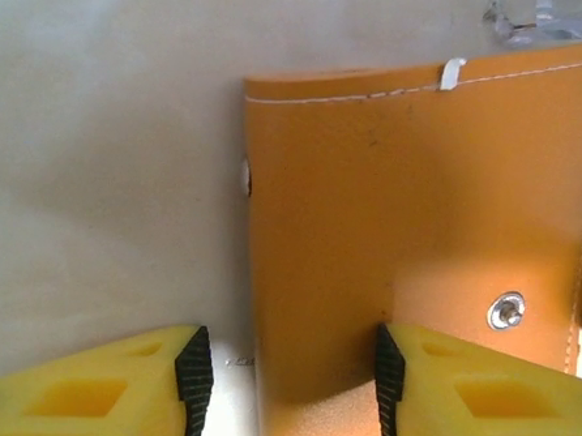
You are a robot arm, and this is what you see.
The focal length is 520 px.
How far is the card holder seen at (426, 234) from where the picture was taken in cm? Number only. 9.2
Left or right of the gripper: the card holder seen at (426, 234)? right
